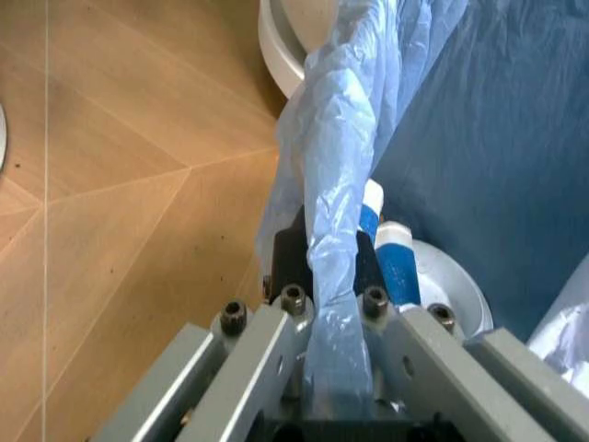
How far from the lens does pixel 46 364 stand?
0.35 m

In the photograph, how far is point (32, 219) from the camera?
0.41 m

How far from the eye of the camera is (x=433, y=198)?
234 millimetres

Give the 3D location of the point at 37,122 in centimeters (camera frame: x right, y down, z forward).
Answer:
(-40.7, -11.9, 46.9)

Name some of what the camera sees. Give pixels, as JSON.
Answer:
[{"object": "bag", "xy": [335, 277]}]

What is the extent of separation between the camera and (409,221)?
25.2cm

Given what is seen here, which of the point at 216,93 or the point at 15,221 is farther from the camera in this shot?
the point at 216,93

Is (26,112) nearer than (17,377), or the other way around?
(17,377)

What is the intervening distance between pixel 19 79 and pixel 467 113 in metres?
0.66

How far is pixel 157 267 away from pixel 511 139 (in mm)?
409

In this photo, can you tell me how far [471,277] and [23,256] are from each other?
528mm

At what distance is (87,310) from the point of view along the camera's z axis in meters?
0.38

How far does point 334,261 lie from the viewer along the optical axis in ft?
0.31

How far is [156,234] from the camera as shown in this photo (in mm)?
433

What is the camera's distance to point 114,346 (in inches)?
14.62

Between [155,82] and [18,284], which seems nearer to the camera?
[18,284]

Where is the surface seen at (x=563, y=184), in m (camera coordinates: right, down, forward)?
(0.164, -0.017, 0.178)

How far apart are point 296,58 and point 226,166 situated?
170 millimetres
